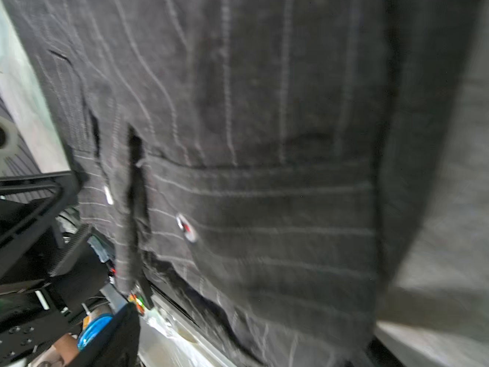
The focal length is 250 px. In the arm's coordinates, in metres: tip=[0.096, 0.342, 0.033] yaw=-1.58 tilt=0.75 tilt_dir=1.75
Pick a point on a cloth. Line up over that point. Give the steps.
Cloth: pixel (250, 85)
Where the gripper would land: (265, 272)
Error right in the picture ≈ 0.003 m
Error up in the picture ≈ 0.081 m
Picture right, in the arm's axes = (cos(yaw), sin(yaw)) = (cos(-1.58), sin(-1.58)) = (-0.009, -1.000)
Picture up, in the arm's axes = (-sin(yaw), cos(yaw)) = (1.000, -0.009)
Move = error right × picture right + error up × picture up = 0.003 × (-0.009, -1.000) + 0.081 × (1.000, -0.009) = (0.081, -0.004) m
New position = tip + move = (0.096, 0.342) + (0.081, -0.004) = (0.177, 0.338) m
Distance to move = √(0.081² + (-0.004)²) = 0.081 m
Lined up before moving (within 0.02 m)? 0.081 ≥ 0.02, so no
